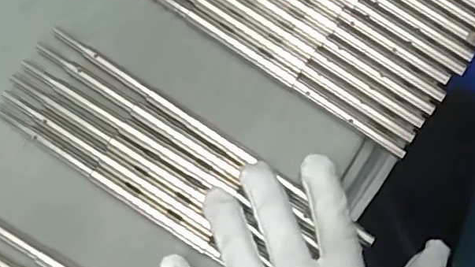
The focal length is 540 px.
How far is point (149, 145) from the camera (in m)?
0.299
